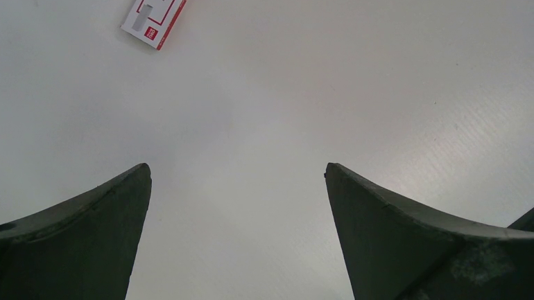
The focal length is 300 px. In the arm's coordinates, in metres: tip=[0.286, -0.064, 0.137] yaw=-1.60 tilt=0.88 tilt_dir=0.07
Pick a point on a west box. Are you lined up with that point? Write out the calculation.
West box: at (157, 7)
Spot straight below the gripper: (256, 153)
Error right in the image ≈ -0.088 m
Error up in the image ≈ 0.132 m
Image right, in the arm's axes = (cos(yaw), sin(yaw)) = (cos(-1.60), sin(-1.60)) = (-0.029, -1.000)
Image up, in the arm's axes = (-sin(yaw), cos(yaw)) = (1.000, -0.029)
Move = error right × image right + error up × image up = -0.088 × (-0.029, -1.000) + 0.132 × (1.000, -0.029) = (0.135, 0.084) m
Goal = tip + move = (0.286, -0.064) + (0.135, 0.084) = (0.421, 0.020) m
Distance to move = √(0.135² + 0.084²) = 0.159 m
Lined up (within 0.02 m)? 0.159 ≥ 0.02, so no
